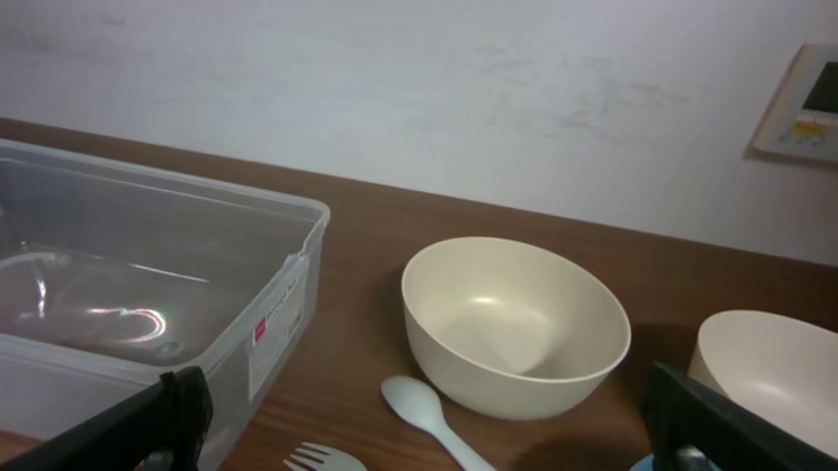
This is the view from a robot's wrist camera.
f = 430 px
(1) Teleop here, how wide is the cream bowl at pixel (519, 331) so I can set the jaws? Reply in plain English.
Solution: Looks like 0.159 m.
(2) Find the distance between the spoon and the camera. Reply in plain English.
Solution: About 0.293 m.
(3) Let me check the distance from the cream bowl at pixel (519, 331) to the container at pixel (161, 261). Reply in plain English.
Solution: I'd say 0.327 m.
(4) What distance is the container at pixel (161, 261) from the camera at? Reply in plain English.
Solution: The container at pixel (161, 261) sits about 0.381 m away.
